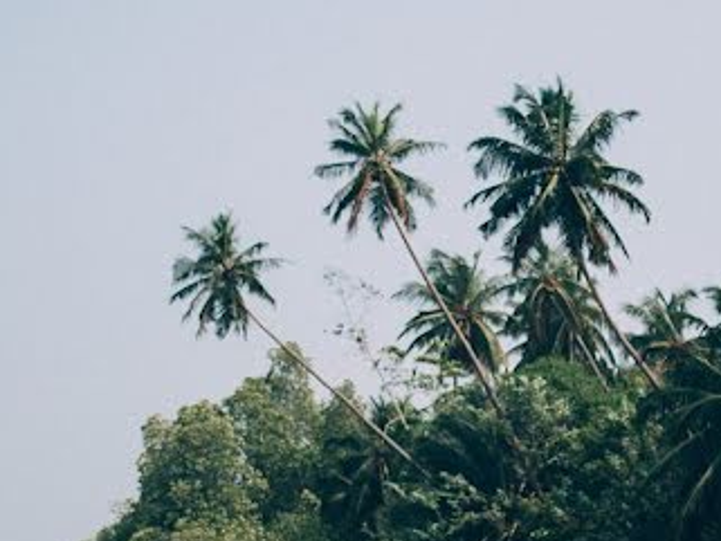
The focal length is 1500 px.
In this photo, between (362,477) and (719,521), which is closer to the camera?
(719,521)

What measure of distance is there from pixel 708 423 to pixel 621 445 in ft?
28.2

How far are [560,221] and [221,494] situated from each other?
30.4 m

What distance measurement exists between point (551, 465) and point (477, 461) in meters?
3.33

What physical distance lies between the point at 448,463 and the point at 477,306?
10.5 metres

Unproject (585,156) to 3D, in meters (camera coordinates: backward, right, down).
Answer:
(-56.64, 8.48, -4.31)

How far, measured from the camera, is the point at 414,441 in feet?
211

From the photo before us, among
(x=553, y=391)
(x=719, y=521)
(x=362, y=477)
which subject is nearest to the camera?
(x=719, y=521)

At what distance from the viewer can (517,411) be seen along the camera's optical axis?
5919cm

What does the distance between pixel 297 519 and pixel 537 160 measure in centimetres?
2805

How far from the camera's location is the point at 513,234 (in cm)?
5758

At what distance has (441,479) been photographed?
2411 inches

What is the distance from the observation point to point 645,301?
62.7 m

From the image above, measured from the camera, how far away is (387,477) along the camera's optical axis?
7132 centimetres

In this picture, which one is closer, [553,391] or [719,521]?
[719,521]

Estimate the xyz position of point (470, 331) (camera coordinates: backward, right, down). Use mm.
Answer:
(-69946, 5144, 2833)

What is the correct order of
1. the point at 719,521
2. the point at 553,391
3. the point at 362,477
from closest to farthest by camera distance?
the point at 719,521 < the point at 553,391 < the point at 362,477

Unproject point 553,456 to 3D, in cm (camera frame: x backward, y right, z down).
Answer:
(-5820, 756, 730)

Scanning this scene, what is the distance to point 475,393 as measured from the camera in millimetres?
62361

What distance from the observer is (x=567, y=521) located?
184 feet

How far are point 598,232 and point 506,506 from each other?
11257 mm

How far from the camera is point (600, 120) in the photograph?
187 ft
